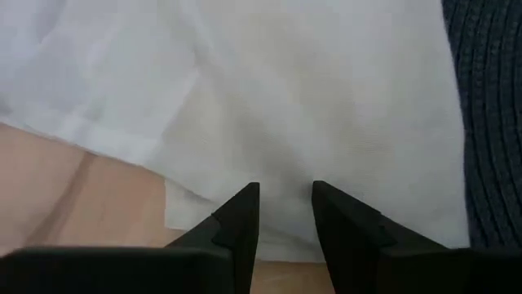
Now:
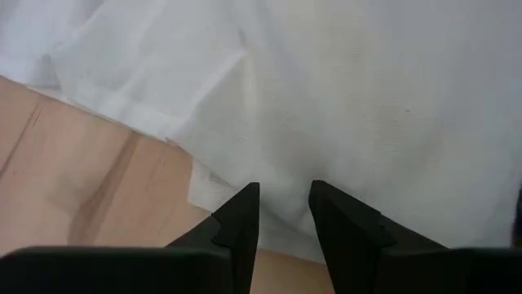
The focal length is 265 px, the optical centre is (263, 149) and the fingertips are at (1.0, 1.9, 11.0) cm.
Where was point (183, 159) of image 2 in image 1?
[147, 180]
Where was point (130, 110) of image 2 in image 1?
[87, 133]
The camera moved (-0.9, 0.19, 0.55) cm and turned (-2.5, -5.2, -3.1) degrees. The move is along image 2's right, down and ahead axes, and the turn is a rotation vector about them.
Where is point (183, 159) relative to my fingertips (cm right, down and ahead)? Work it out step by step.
In image 1: (147, 180)
Lens distortion: small
Without the rotation = (147, 180) rotated by (2.5, 5.2, 3.1) degrees = (174, 162)
Shift in x = 174 − 183 = -9 px, too small to triangulate
Depth ≈ 13.4 cm
Right of the camera = (x − centre x) × depth ÷ focal length = (183 − 263) × 13.4 ÷ 265 = -4.0 cm
Down from the camera = (y − centre y) × depth ÷ focal length = (159 − 149) × 13.4 ÷ 265 = 0.5 cm
Offset = (right, down, depth) − fingertips = (-4.0, 0.5, 13.4) − (1.0, 1.9, 11.0) = (-5.0, -1.4, 2.4) cm
Is that point where the fingertips would close? no
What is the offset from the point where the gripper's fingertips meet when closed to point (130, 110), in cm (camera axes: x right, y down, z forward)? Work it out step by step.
In image 1: (87, 133)
Lens distortion: small
Without the rotation = (87, 133) rotated by (2.5, 5.2, 3.1) degrees = (120, 114)
Shift in x = 120 − 130 = -10 px
Pixels from centre = 120 − 263 = -143 px
Depth = (focal length × move right − pixels from centre × move ahead) ÷ shift = (265 × (-0.9) − (-143) × 0.55) ÷ (-10) = (-238.5 − (-78.65)) ÷ (-10) = -159.85 ÷ (-10) = 16.0 cm
Right of the camera = (x − centre x) × depth ÷ focal length = (130 − 263) × 16.0 ÷ 265 = -8.0 cm
Down from the camera = (y − centre y) × depth ÷ focal length = (110 − 149) × 16.0 ÷ 265 = -2.4 cm
Offset = (right, down, depth) − fingertips = (-8.0, -2.4, 16.0) − (1.0, 1.9, 11.0) = (-9.0, -4.3, 5.0) cm
Is that point where the fingertips would close? no
